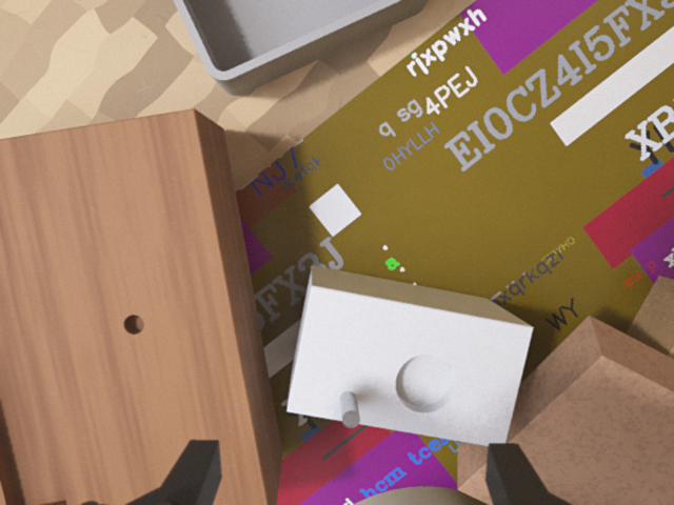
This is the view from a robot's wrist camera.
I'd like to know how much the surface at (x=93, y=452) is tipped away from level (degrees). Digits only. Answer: 0
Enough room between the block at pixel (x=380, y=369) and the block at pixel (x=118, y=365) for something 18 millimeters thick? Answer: no
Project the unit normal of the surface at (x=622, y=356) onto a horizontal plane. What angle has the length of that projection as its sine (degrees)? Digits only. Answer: 62
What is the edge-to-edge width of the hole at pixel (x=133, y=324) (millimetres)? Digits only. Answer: 7
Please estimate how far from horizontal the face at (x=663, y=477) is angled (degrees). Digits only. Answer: 28
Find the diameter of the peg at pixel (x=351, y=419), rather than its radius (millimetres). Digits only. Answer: 7
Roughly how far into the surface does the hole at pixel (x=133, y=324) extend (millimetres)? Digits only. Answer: 6
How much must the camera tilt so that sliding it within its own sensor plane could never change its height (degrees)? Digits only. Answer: 7
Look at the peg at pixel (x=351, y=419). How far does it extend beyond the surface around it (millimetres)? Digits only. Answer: 19
